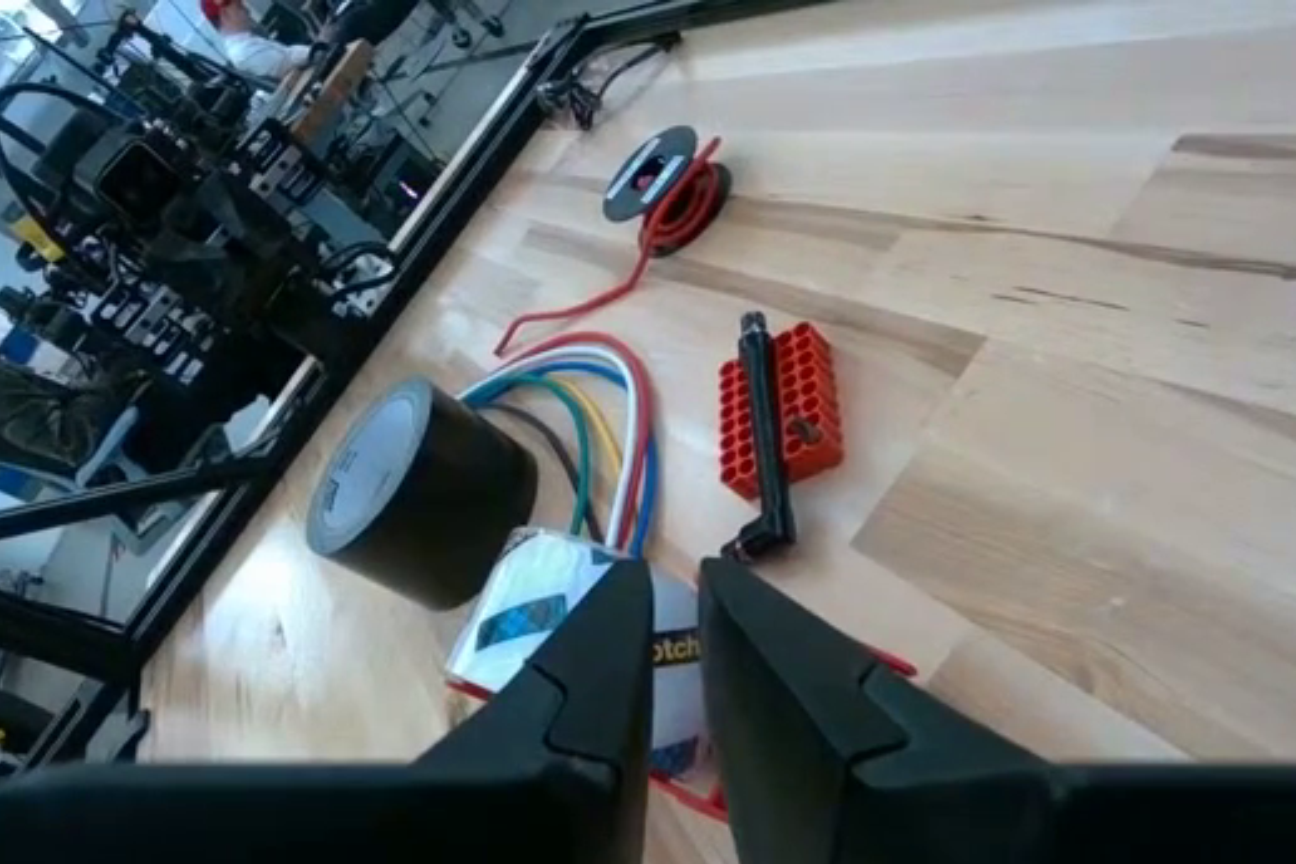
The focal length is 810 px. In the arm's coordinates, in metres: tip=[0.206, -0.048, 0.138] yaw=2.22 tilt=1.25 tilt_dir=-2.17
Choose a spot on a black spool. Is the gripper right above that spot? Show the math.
Black spool: pixel (425, 491)
Going straight down, the gripper lands at: (1089, 840)
Offset right in the image ≈ -0.210 m
Offset up in the image ≈ 0.185 m
Image right, in the arm's axes = (cos(yaw), sin(yaw)) = (cos(2.22), sin(2.22)) = (-0.605, 0.797)
Image up, in the arm's axes = (-sin(yaw), cos(yaw)) = (-0.797, -0.605)
Move = offset right * image right + offset up * image up = -0.210 * (-0.605, 0.797) + 0.185 * (-0.797, -0.605) = (-0.020, -0.279) m
Goal = tip + move = (0.206, -0.048) + (-0.020, -0.279) = (0.186, -0.327) m
Length of the move = sqrt((-0.020)^2 + (-0.279)^2) = 0.280 m
Lined up (within 0.02 m)? 0.280 >= 0.02, so no
